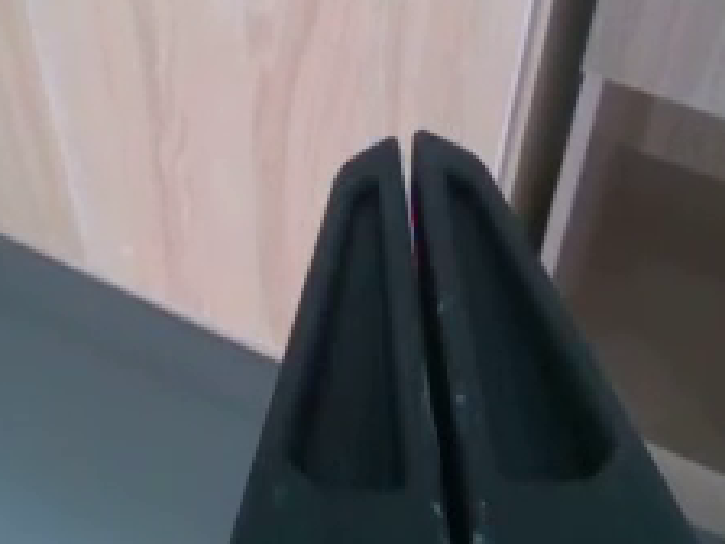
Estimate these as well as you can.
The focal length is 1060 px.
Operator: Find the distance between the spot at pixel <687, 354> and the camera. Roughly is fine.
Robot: About 1.16m.
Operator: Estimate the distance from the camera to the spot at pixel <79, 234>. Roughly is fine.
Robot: The camera is 1.17m from the spot at pixel <79, 234>.
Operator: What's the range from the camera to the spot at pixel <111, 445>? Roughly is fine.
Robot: Its depth is about 1.16m.
